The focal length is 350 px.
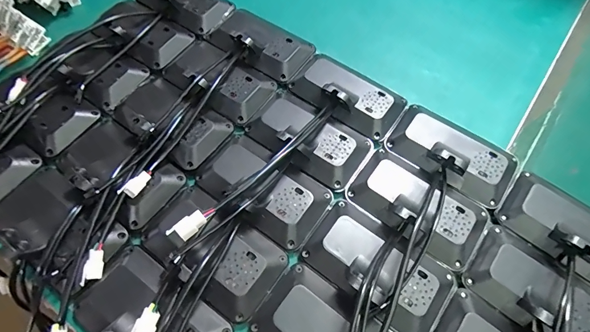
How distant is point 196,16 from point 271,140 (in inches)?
10.23

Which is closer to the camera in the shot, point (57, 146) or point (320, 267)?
point (320, 267)

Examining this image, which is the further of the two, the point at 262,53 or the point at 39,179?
the point at 262,53

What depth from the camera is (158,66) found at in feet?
1.735

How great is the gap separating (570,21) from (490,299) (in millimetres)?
517

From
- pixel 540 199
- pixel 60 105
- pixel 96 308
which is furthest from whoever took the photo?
pixel 60 105

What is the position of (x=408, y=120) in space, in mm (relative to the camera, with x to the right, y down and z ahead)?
(156, -63, 480)

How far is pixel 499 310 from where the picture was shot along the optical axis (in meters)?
0.380

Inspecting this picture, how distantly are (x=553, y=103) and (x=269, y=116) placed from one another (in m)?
0.425

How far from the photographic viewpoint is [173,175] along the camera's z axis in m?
0.438

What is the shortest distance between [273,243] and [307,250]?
4.0cm

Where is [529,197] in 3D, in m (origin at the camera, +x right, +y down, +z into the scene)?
(0.290, 0.039, 0.431)

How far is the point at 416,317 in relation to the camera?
1.198 feet

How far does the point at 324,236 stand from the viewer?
0.397 meters

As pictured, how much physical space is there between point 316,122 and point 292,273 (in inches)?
7.21

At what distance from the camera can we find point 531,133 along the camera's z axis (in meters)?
0.500

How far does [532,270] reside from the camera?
1.259 ft

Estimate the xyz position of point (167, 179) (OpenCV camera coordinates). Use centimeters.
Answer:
(-15.7, 1.6, 42.9)

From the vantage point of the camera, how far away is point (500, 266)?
0.388 meters

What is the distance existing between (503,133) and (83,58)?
0.613m

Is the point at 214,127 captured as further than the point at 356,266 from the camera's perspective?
Yes

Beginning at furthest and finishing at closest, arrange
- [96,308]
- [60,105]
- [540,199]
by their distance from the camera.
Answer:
[60,105], [540,199], [96,308]

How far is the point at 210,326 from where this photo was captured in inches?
14.08
